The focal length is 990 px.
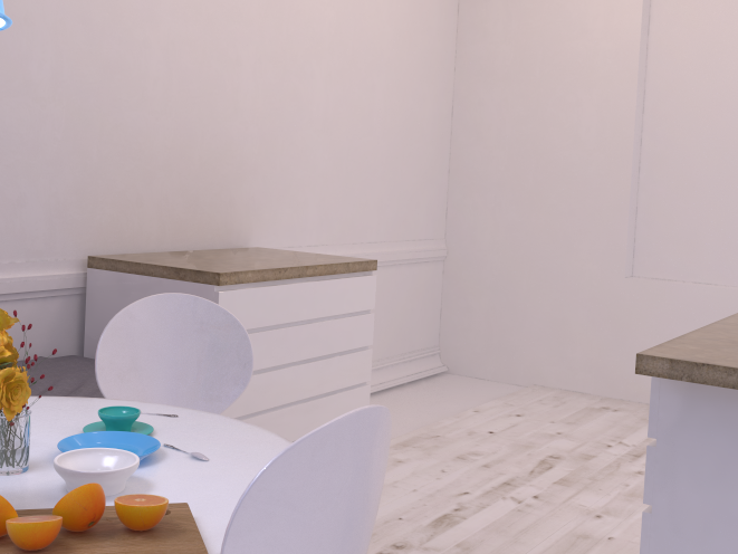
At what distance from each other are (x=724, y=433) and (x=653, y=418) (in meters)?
0.16

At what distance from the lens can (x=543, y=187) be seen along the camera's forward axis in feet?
19.4

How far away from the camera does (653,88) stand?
5673 mm

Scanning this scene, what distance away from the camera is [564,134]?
5825 mm

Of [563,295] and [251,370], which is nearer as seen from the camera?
[251,370]

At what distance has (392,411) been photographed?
5.22m

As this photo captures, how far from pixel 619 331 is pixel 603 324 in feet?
0.32

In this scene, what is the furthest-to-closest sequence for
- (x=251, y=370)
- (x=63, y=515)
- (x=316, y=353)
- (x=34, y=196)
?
(x=316, y=353) → (x=34, y=196) → (x=251, y=370) → (x=63, y=515)

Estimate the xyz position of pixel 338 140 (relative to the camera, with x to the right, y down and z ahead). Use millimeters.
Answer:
(-158, -716, 5151)

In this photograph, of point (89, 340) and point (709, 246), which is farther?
point (709, 246)

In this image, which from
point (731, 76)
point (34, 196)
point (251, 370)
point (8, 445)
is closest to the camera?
point (8, 445)

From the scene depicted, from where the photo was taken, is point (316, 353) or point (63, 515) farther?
point (316, 353)

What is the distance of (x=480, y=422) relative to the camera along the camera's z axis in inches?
197

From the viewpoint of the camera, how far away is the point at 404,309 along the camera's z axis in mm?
5931

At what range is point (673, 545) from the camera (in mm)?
2319

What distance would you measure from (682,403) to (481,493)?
5.65 feet

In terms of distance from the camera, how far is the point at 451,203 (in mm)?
6242

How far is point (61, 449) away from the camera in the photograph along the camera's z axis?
1885mm

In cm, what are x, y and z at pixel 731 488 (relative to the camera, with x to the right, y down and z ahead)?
(80, 46, 224)

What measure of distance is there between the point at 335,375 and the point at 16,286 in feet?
4.30

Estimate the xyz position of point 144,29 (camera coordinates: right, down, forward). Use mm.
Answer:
(-899, -990, 3890)

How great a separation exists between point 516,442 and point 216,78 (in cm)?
216

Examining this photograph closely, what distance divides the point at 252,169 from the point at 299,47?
2.25 ft
